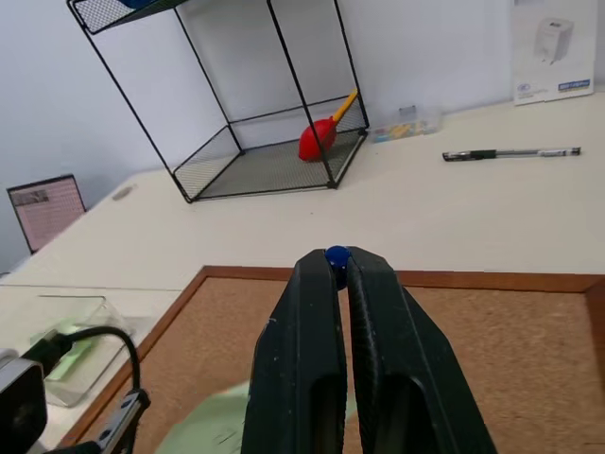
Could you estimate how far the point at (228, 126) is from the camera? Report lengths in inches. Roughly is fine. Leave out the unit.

30

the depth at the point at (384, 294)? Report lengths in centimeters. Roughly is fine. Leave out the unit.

7

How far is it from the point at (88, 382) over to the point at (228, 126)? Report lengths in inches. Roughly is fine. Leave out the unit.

21

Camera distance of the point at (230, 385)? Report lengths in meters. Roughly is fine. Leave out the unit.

0.29

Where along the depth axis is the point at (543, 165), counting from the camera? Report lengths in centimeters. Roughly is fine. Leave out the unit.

39

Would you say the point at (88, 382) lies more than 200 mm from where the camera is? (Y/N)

Y.

